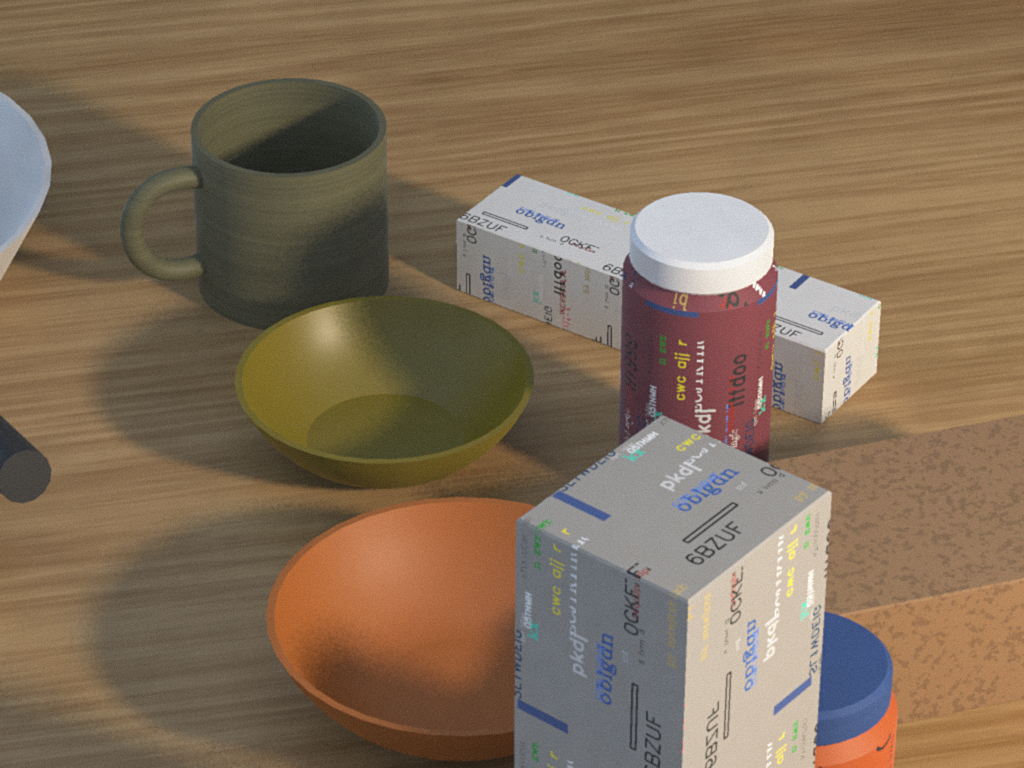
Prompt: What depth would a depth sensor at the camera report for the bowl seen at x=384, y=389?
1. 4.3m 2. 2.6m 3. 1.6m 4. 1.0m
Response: 3

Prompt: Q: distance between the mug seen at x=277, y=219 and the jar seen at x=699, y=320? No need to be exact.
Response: 0.2m

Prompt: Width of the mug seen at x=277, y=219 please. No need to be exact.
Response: 0.1m

